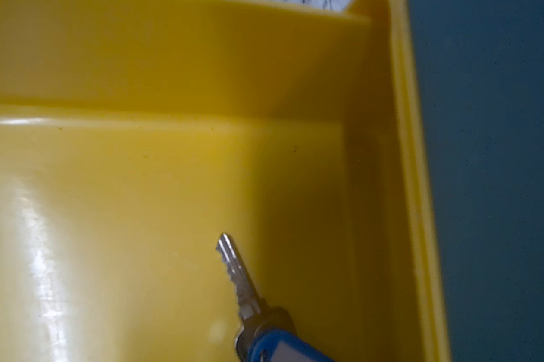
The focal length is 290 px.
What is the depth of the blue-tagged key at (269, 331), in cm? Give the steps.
True size ~ 2.5 cm
Opposite edges: (239, 358), (289, 315)
Apparent size = sqrt((289 - 239)**2 + (358 - 315)**2) = 66 px
Depth = focal length * true size / apparent size = 290 * 2.5 / 66 = 11.0 cm
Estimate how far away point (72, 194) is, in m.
0.099
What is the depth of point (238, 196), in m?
0.118
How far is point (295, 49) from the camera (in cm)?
8.1
